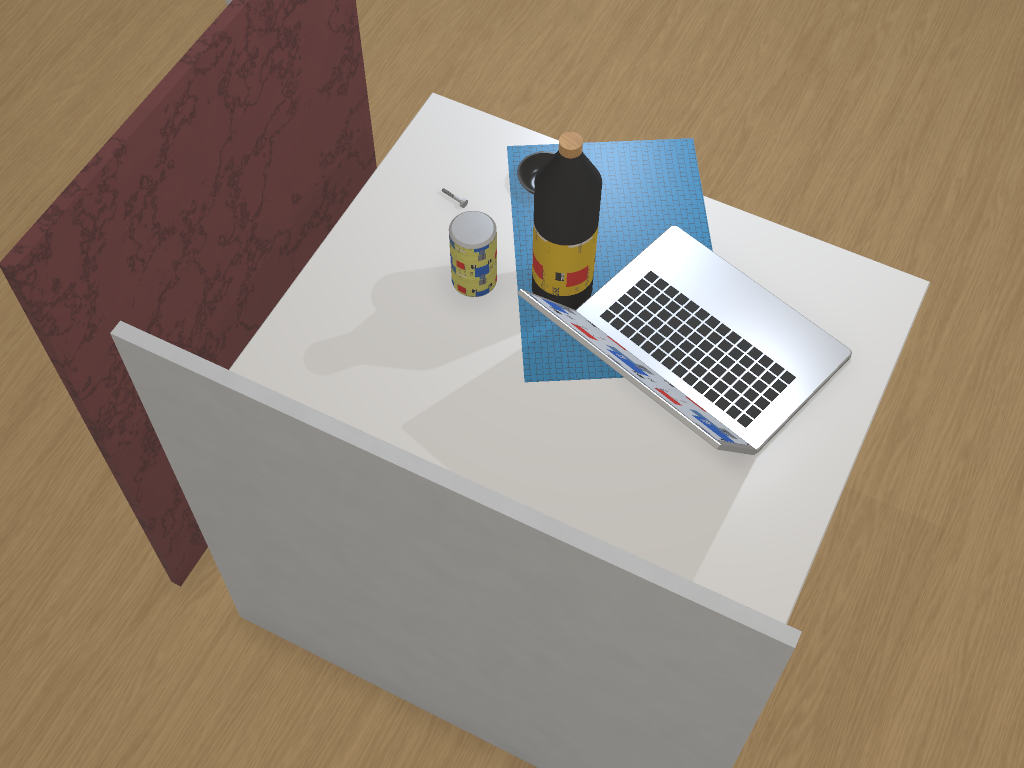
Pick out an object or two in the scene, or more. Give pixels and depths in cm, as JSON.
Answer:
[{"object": "laptop", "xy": [703, 342], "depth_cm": 184.3}, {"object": "bottle", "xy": [566, 224], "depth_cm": 171.5}]

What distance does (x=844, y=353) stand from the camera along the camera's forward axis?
1.835m

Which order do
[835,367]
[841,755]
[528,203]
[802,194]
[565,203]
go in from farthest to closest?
[802,194] > [841,755] > [528,203] > [835,367] > [565,203]

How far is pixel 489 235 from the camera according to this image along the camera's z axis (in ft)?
5.917

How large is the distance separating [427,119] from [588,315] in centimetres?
45.3

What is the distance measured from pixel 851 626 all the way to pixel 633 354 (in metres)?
0.764

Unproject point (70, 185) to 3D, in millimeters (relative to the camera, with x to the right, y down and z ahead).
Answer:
(-533, -240, 1590)

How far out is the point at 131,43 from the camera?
3011 mm

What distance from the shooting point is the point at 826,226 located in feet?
8.985

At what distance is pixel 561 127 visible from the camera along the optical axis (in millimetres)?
2880

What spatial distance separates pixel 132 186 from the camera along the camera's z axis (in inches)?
66.18

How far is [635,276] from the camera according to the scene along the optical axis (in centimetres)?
190.4

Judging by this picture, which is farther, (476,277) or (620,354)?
(476,277)

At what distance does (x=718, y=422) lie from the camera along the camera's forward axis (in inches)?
68.91

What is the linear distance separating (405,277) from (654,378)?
16.33 inches

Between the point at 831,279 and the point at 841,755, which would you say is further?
the point at 841,755

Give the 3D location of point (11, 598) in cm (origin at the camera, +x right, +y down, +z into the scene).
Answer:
(-87.3, 37.4, 229.9)

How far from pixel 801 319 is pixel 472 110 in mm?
625
